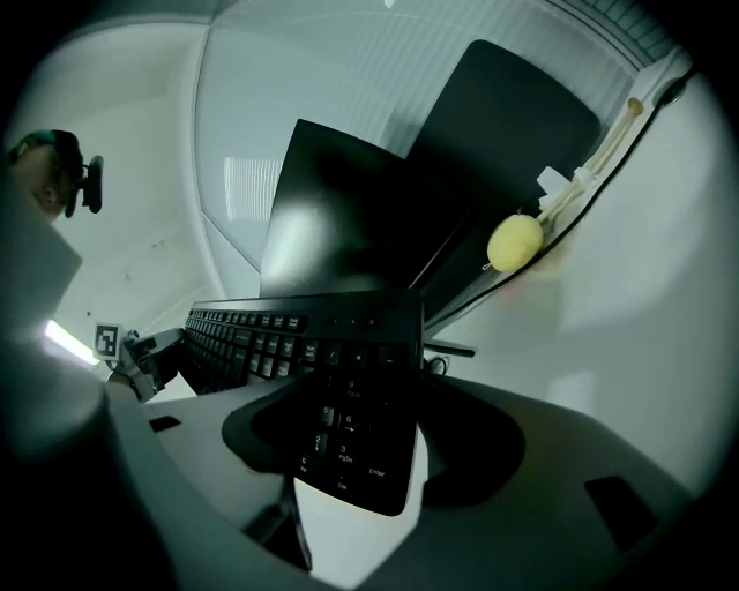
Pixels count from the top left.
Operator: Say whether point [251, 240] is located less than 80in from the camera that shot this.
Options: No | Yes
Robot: Yes
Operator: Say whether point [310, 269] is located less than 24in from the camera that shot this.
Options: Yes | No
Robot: Yes
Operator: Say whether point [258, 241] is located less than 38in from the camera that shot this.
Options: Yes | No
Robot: Yes
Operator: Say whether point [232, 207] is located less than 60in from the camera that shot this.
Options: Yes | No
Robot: Yes
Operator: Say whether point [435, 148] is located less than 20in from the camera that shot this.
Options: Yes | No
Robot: Yes
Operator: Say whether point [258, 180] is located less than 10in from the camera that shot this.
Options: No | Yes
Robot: No
